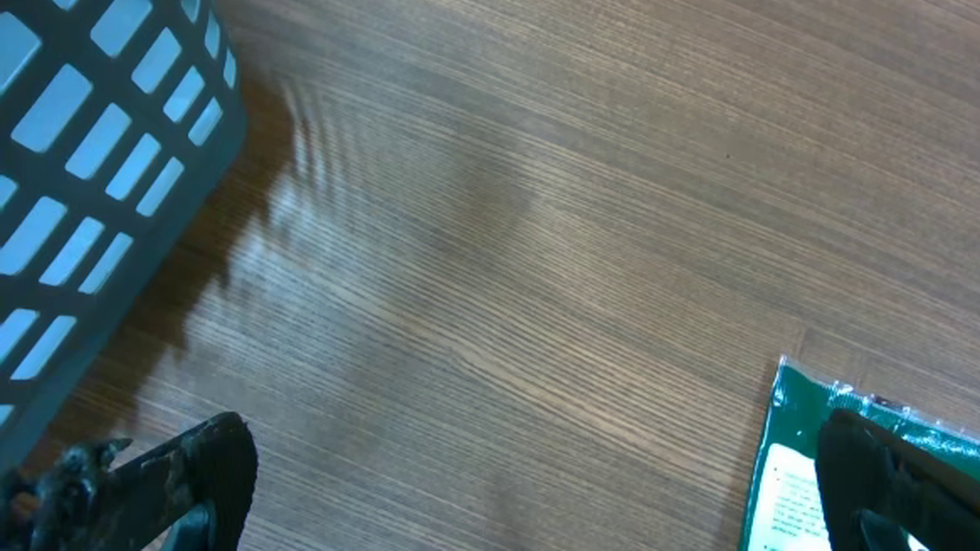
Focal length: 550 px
Find the depth of the basket at 121,108.
A) 0.186m
B) 0.098m
A
How far must you still advance to be level with the green packet at 782,516?
A) 0.067m
B) 0.105m
B
The green packet at 782,516 relative to the end effector axis, up/down, as seen from the wrist camera?
A) up by 0.155m
B) down by 0.155m
B
Please give the horizontal and the vertical move that line up the jaws with the basket at 121,108.
A) left by 0.143m / up by 0.034m
B) left by 0.143m / down by 0.034m
C) right by 0.143m / down by 0.034m
D) right by 0.143m / up by 0.034m
A
For the green packet at 782,516, what's the left/right correction for the gripper?
A) left by 0.116m
B) right by 0.116m
B
